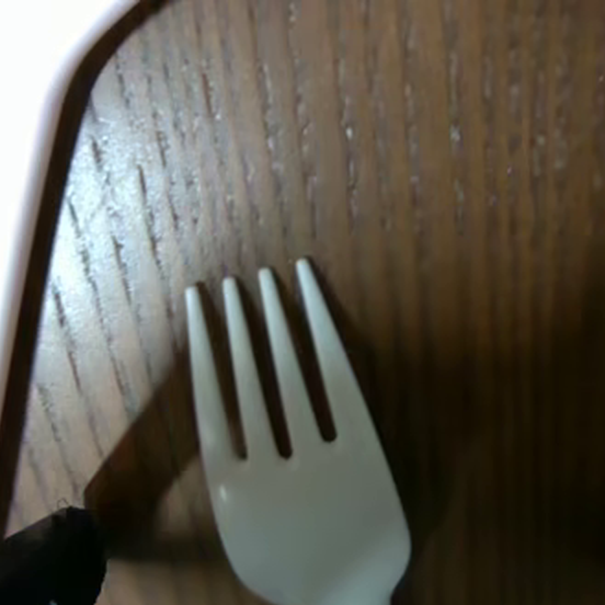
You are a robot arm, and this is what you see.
From where this photo was taken, how far away is the fork at pixel (311, 521) in centimeters? Roughly is fine. Number only.
9

